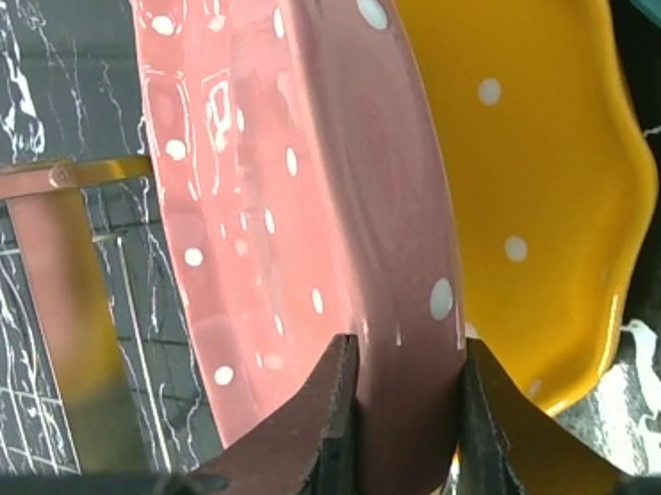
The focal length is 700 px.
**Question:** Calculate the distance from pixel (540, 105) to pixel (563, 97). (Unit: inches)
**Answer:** Roughly 0.3 in

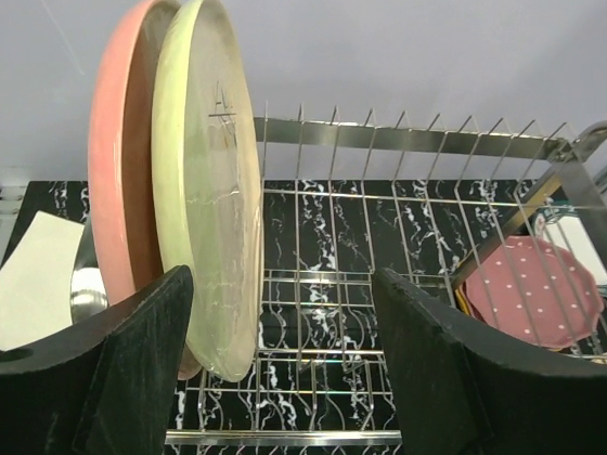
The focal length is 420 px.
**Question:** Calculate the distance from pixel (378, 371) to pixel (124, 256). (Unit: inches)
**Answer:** Roughly 21.2 in

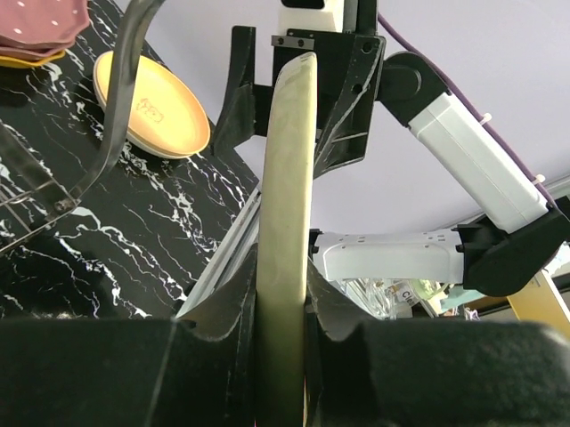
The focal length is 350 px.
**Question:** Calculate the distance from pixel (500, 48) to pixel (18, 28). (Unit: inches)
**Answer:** Roughly 28.2 in

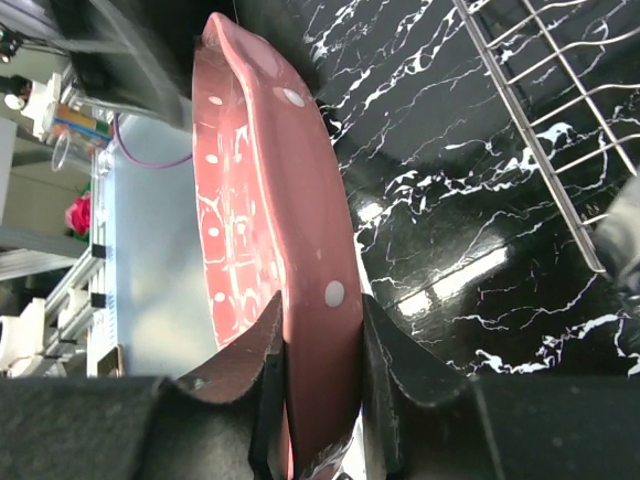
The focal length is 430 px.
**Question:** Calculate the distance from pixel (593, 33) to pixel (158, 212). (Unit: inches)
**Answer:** Roughly 25.3 in

